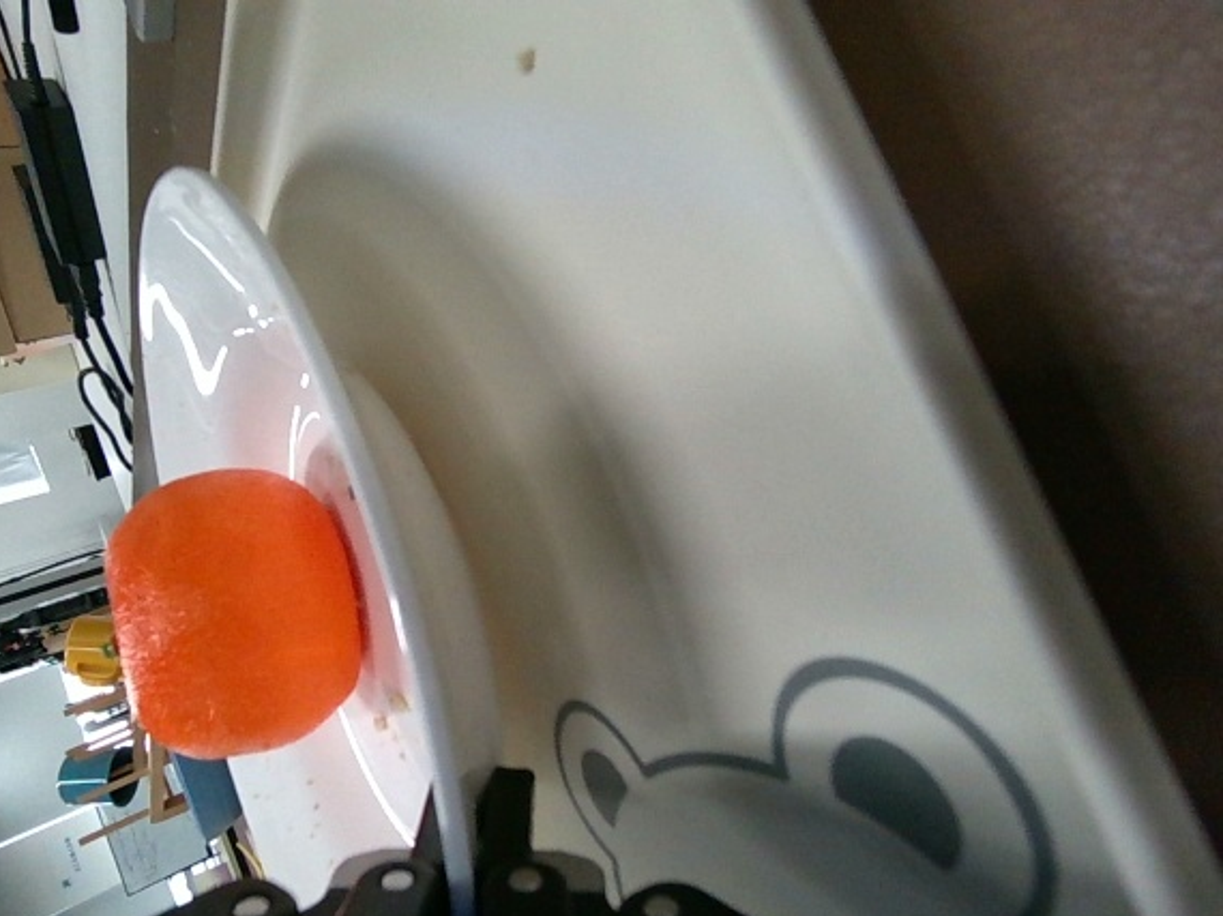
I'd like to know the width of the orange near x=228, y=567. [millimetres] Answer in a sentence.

The span of the orange near x=228, y=567 from edge to edge is 51 millimetres.

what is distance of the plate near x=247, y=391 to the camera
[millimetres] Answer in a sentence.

In this image, the depth of the plate near x=247, y=391 is roughly 222 millimetres.

